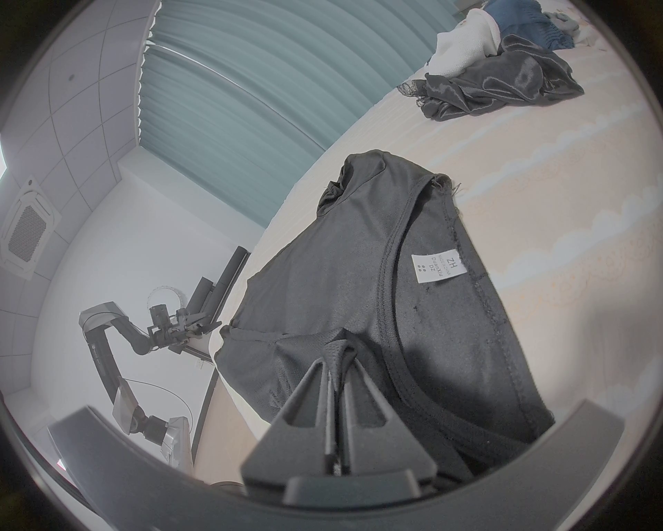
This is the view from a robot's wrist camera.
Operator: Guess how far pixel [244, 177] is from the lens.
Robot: About 189 centimetres from the camera.
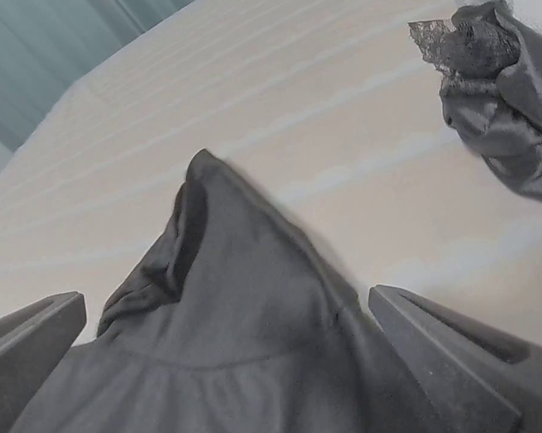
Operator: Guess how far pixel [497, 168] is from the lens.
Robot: About 15 centimetres from the camera.
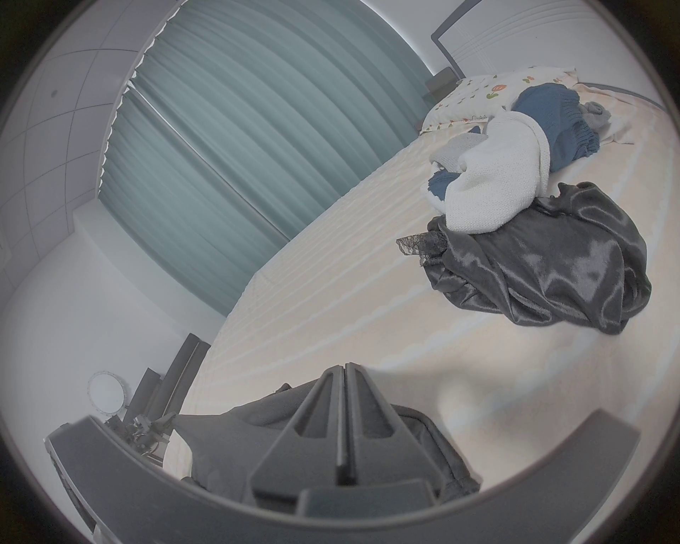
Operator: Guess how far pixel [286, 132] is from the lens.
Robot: About 111 centimetres from the camera.
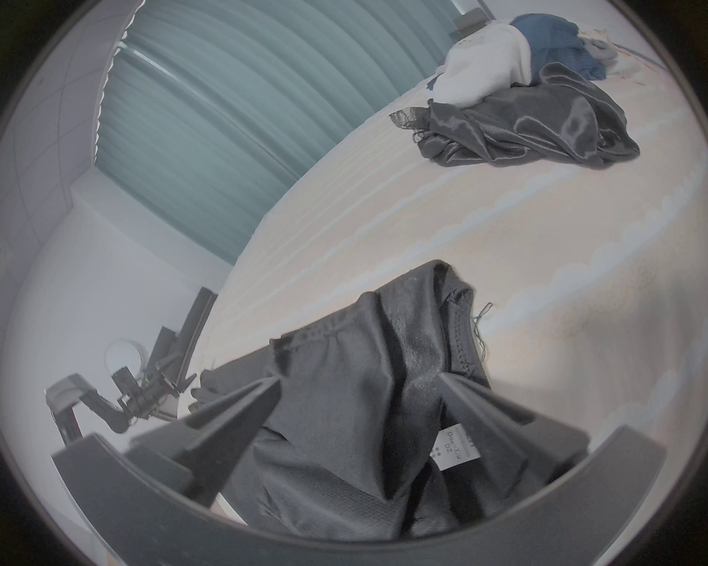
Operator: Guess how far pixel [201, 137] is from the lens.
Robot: About 109 centimetres from the camera.
